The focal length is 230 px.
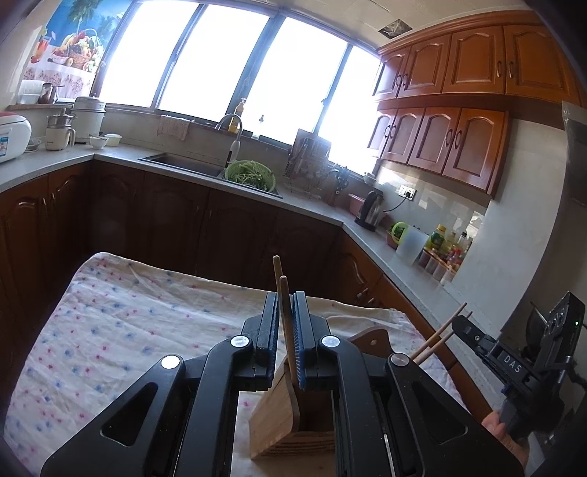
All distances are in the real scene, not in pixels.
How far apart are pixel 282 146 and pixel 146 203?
103.7 cm

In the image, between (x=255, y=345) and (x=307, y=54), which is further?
(x=307, y=54)

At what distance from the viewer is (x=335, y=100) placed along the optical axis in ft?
5.17

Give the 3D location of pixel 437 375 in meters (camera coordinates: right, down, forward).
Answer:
(0.356, 0.311, 0.360)

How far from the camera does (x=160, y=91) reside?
1304 mm

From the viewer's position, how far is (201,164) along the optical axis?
136.0cm

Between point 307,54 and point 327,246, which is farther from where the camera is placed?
point 307,54

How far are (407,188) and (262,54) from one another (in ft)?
5.03

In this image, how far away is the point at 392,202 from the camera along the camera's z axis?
160.1 centimetres

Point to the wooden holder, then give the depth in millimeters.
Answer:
(278, 414), 146 millimeters

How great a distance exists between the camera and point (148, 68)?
3.880 feet

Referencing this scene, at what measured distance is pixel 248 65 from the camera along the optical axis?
1.35 m

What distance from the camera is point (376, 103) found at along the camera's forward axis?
142.4cm

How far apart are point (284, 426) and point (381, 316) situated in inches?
18.16

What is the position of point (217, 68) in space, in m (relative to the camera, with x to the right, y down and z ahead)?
(-0.506, -1.345, 1.333)

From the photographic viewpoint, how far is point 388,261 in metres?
0.84

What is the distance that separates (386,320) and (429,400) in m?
0.53

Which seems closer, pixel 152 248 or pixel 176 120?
pixel 152 248
